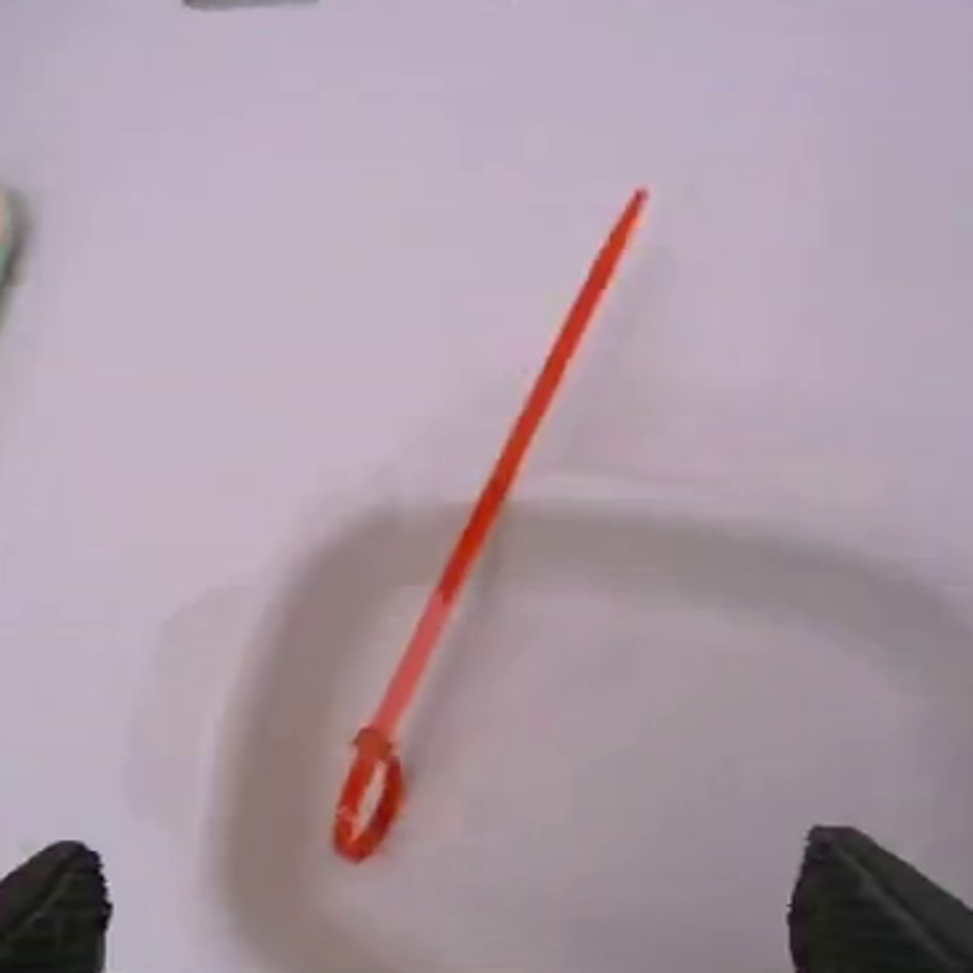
Q: lateral offset of the white bowl seen at (868, 634) from the end effector's fingertips.
(A) 10.5 cm to the right
(B) 10.5 cm to the left
(A)
the depth at the white bowl seen at (868, 634)?
(A) 13.5 cm
(B) 26.2 cm
(C) 7.0 cm
(D) 3.6 cm
(B)
